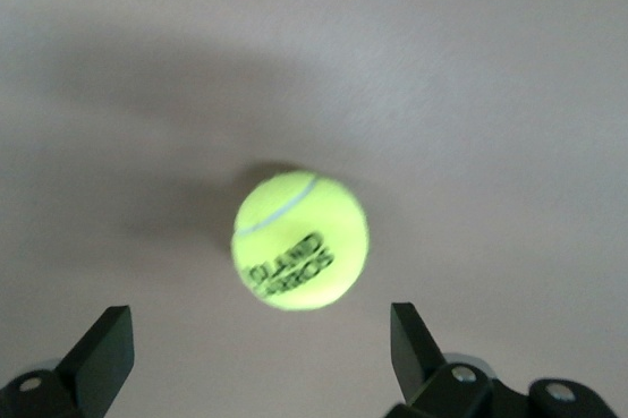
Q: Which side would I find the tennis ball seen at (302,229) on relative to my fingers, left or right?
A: right
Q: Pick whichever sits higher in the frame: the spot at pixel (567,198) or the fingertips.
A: the spot at pixel (567,198)
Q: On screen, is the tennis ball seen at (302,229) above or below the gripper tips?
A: above
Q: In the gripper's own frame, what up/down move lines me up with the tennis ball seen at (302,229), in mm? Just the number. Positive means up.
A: 22
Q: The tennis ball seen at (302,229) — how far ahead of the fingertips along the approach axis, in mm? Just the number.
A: 33
